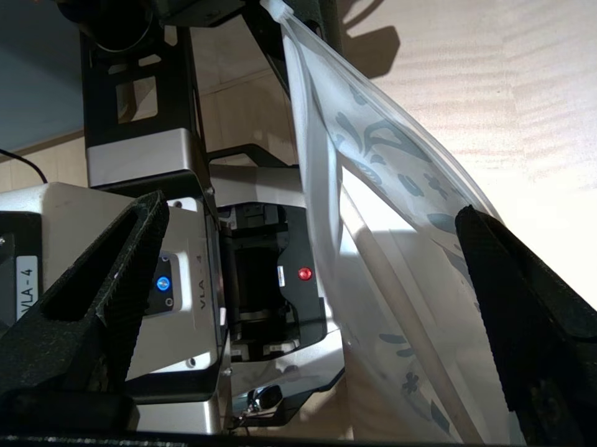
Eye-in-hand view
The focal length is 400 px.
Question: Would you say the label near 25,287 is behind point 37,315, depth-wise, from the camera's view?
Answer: Yes

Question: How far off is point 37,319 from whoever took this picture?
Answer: 7.3 cm

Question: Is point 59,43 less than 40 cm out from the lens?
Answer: No

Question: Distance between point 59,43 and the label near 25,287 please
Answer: 86.3 cm

